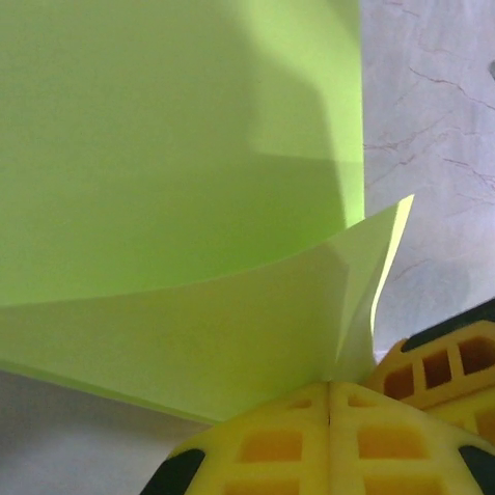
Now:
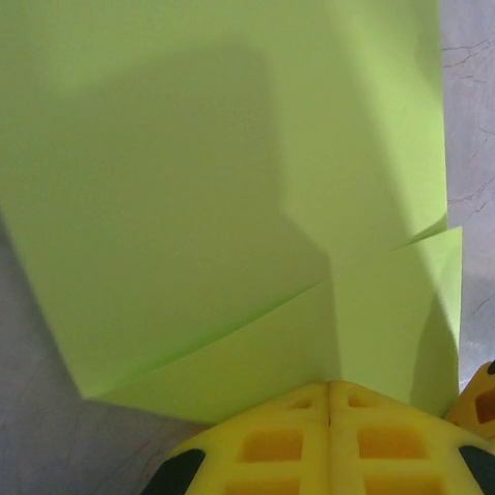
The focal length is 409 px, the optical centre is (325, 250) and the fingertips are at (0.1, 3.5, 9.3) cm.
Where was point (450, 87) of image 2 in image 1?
[370, 11]
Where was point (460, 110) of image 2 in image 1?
[382, 41]
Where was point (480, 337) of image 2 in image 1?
[404, 306]
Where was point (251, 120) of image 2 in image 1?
out of view
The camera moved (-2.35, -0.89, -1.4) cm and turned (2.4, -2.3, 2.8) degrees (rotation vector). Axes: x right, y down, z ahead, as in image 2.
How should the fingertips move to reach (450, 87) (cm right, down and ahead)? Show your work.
Same point in image 1: (370, 11)
Lens distortion: small
Corrected for the turn = (370, 11) rotated by (-2.4, 2.3, -2.8) degrees = (374, 30)
Disparity in x = 374 - 450 = -76 px
Pixels from centre = 374 - 325 = 49 px
Depth = (focal length * move right - pixels from centre * move ahead) / disparity = (409 * (-2.35) - 49 * (-1.4)) / (-76) = (-961.15 - (-68.6)) / (-76) = -892.55 / (-76) = 11.7 cm
Right of the camera = (x - centre x) * depth / focal length = (450 - 325) * 11.7 / 409 = 3.6 cm
Down from the camera = (y - centre y) * depth / focal length = (87 - 250) * 11.7 / 409 = -4.7 cm
Offset = (right, down, depth) - fingertips = (3.6, -4.7, 11.7) - (0.1, 3.5, 9.3) = (3.5, -8.2, 2.4) cm
Between the fingers? no
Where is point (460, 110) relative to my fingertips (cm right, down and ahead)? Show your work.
Same point in image 1: (382, 41)
Lens distortion: small
Corrected for the turn = (382, 41) rotated by (-2.4, 2.3, -2.8) degrees = (388, 58)
Disparity in x = 388 - 460 = -72 px
Pixels from centre = 388 - 325 = 63 px
Depth = (focal length * move right - pixels from centre * move ahead) / disparity = (409 * (-2.35) - 63 * (-1.4)) / (-72) = (-961.15 - (-88.2)) / (-72) = -872.95 / (-72) = 12.1 cm
Right of the camera = (x - centre x) * depth / focal length = (460 - 325) * 12.1 / 409 = 4.0 cm
Down from the camera = (y - centre y) * depth / focal length = (110 - 250) * 12.1 / 409 = -4.1 cm
Offset = (right, down, depth) - fingertips = (4.0, -4.1, 12.1) - (0.1, 3.5, 9.3) = (3.9, -7.6, 2.8) cm
Between the fingers? no
